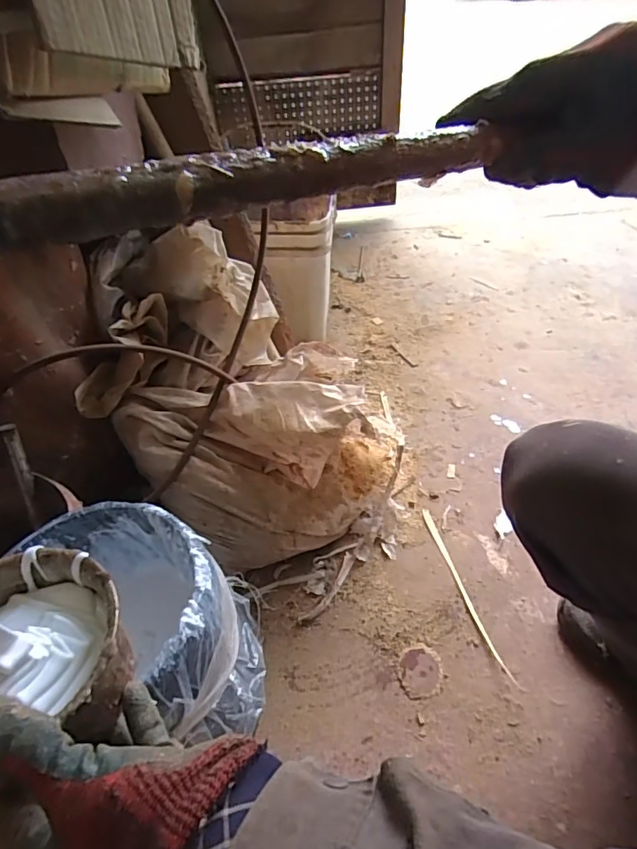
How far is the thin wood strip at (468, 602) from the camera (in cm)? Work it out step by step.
Edges: (421, 510), (512, 684)
True size ≈ 30.5 cm
Apparent size = √((512 − 421)² + (684 − 510)²) = 196 px
Focal length ≈ 500 px
Distance from the camera = focal length × true size / apparent size = 500 × 30.5 / 196 = 77.8 cm
